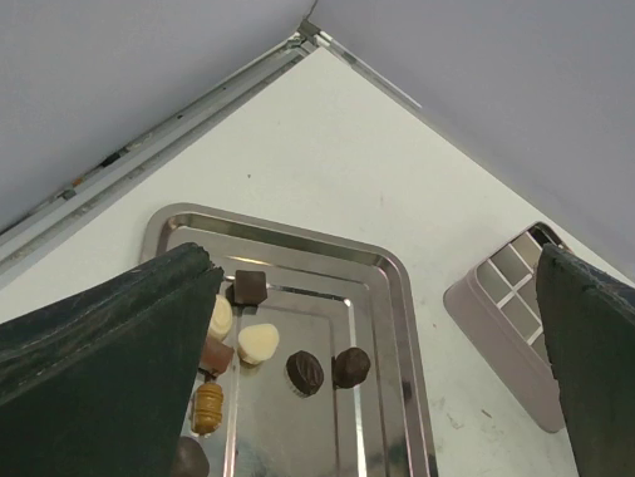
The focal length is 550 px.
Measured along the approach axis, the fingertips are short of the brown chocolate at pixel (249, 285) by 147 millimeters.
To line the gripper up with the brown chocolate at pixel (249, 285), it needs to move 115 millimeters to the left.
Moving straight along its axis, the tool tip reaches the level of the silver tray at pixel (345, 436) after 43 millimeters.
